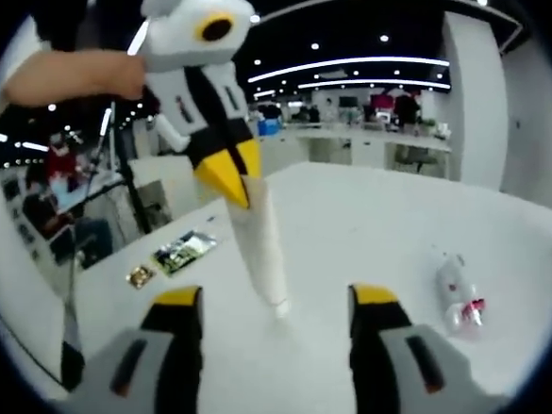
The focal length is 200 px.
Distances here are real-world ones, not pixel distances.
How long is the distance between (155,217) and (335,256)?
2.155 meters

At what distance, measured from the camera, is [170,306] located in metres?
0.078

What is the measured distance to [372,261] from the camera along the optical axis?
0.330 metres

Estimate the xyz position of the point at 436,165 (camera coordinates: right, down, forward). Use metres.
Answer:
(2.584, -0.641, 2.352)

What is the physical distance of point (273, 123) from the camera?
114.24 inches

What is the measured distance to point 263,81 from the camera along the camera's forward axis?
16.255ft

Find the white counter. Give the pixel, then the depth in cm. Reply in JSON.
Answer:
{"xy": [369, 222], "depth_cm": 45.3}

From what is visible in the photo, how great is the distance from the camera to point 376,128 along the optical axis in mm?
2808

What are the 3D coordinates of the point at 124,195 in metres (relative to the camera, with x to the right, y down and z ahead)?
(-1.367, -0.089, 1.394)

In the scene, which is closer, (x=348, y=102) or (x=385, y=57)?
(x=385, y=57)

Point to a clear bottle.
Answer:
(454, 289)

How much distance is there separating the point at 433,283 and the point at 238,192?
34.6 centimetres

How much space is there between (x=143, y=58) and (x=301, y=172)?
2.811ft

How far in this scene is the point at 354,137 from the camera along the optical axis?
2.052 m

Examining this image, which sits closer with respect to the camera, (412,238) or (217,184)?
(217,184)

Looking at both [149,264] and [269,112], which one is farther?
[269,112]

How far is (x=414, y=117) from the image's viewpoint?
290.3cm

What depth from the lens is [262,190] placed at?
0.461 feet

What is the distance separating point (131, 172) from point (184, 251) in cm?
52.1
